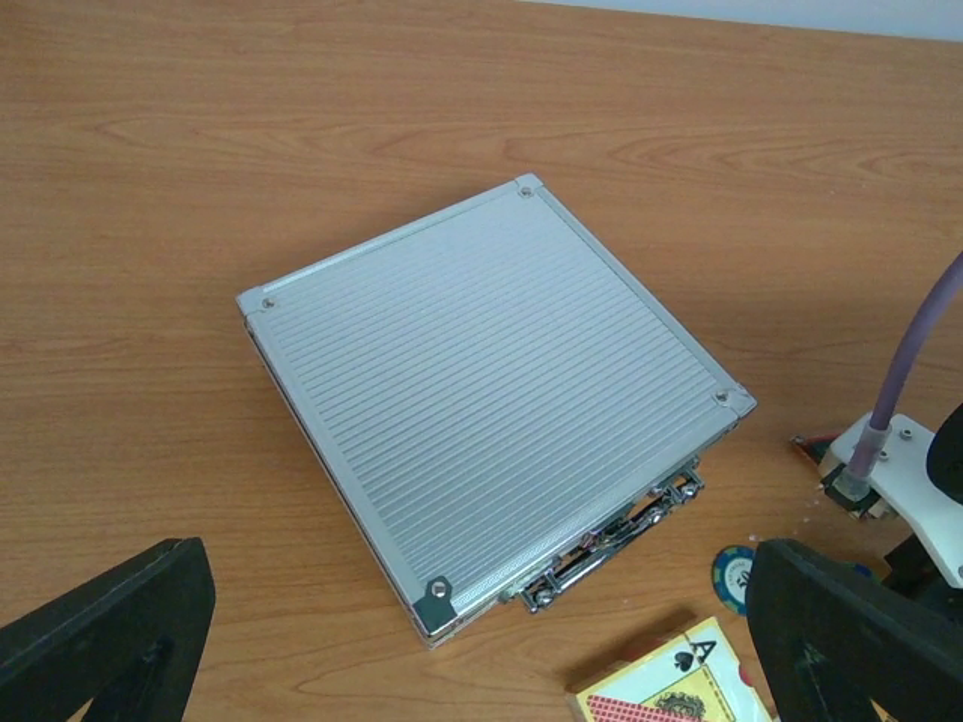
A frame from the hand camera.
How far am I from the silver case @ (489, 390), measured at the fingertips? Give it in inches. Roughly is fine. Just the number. 8
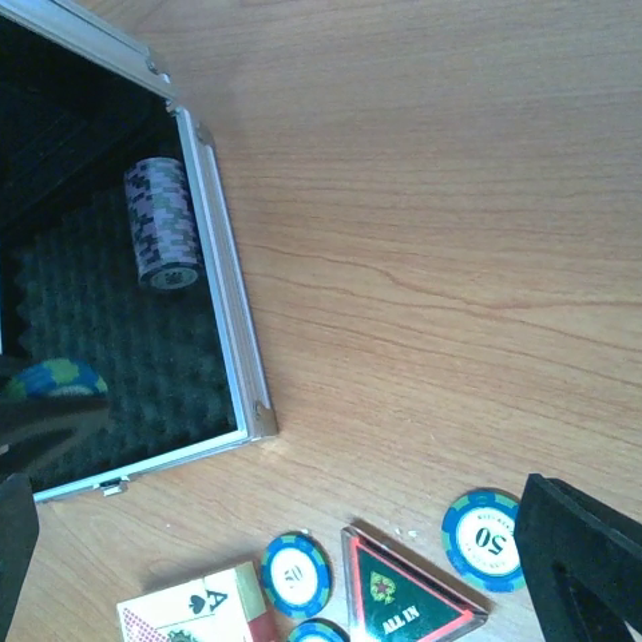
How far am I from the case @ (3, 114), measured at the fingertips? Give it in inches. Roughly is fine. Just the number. 13
